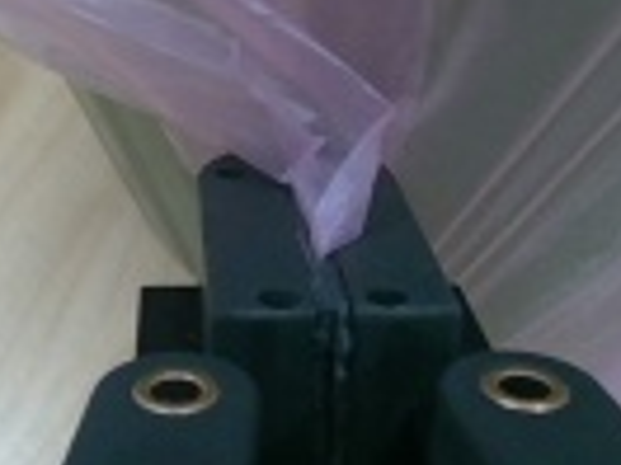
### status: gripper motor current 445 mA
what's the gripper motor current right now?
The gripper motor current is 445 mA.

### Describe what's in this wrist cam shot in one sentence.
A dark gripper with two closed fingers is pinching a piece of thin, translucent pink plastic above a pale surface.

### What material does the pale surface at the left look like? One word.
Wood

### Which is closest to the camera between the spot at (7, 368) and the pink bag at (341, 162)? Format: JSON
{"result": "pink bag at (341, 162)"}

